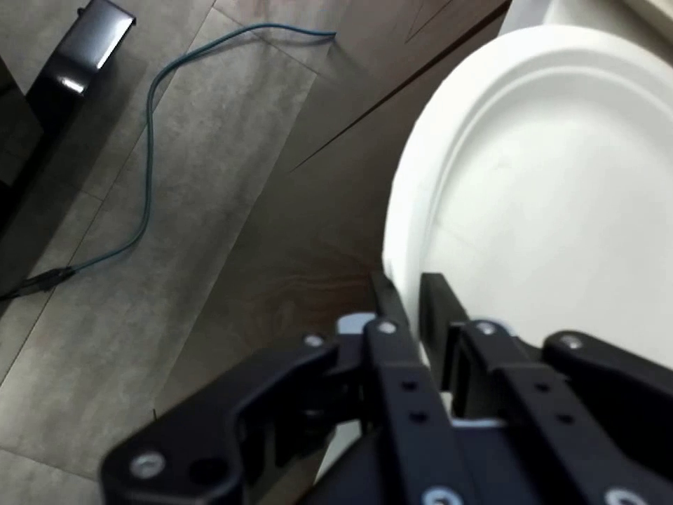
range to the white plate @ [581, 203]: 0.22 m
the point at [76, 461] z-depth: 0.87 m
the point at [388, 170] z distance from camera: 0.36 m
the point at [22, 222] farther than the point at [630, 211] by: 0.64 m
distance from camera to the point at [469, 466]: 0.09 m
distance from the point at [630, 211] to the point at [22, 222]: 0.93 m
